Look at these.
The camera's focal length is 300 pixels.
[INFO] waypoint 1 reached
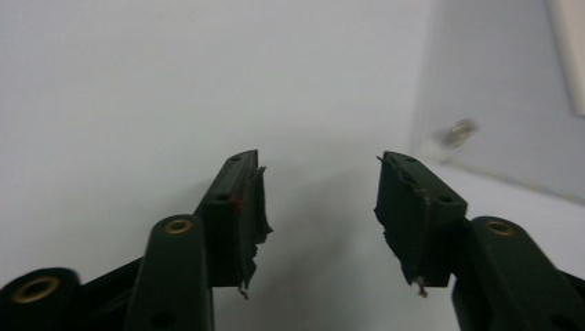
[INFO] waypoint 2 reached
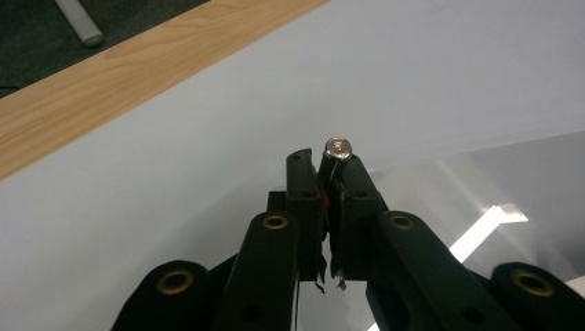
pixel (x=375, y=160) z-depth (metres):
0.19
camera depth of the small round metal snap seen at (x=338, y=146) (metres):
0.09
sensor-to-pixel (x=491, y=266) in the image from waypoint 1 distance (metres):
0.06
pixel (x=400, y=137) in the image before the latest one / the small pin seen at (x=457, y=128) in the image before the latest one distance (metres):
0.03
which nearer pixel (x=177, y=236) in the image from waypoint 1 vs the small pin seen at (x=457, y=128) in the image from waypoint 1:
pixel (x=177, y=236) in the image from waypoint 1
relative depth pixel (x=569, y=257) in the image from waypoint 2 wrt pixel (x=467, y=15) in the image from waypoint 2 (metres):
-0.09
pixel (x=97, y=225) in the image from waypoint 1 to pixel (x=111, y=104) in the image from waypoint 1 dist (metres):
0.07
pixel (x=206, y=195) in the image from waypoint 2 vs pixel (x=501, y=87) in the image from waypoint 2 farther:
pixel (x=501, y=87) in the image from waypoint 2
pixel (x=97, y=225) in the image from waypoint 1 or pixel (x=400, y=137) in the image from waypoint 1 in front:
pixel (x=97, y=225) in the image from waypoint 1
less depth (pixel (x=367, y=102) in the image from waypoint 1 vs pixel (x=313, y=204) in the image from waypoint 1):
pixel (x=313, y=204) in the image from waypoint 1
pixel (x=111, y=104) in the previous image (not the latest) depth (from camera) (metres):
0.18
